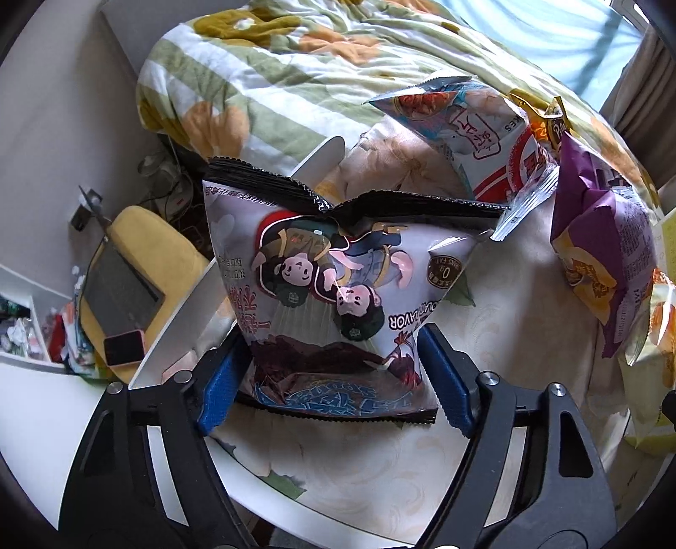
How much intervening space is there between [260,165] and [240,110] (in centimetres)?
16.3

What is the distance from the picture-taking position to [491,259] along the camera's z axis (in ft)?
0.51

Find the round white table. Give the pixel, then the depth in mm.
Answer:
(237, 460), 105 mm

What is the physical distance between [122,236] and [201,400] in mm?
729

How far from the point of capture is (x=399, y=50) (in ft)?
1.89

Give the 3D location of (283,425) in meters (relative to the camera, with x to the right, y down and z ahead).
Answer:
(-0.031, 0.092, 0.120)

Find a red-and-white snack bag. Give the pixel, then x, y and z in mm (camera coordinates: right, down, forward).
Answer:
(478, 139), at (80, -68, 123)

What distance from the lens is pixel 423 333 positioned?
0.10 meters

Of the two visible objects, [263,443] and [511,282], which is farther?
[511,282]

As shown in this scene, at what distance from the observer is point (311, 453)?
115 mm

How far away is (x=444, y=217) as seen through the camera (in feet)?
0.26

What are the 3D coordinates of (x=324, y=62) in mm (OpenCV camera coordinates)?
(-36, -500, 527)

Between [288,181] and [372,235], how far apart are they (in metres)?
0.03

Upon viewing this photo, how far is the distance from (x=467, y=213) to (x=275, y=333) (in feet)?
0.24

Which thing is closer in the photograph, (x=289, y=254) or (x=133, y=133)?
(x=289, y=254)

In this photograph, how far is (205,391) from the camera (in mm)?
65

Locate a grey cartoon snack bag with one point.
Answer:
[334,287]

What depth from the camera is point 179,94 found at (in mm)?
485

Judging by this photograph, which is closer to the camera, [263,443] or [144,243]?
[263,443]

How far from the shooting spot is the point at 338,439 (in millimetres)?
119

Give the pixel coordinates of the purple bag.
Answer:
[600,249]
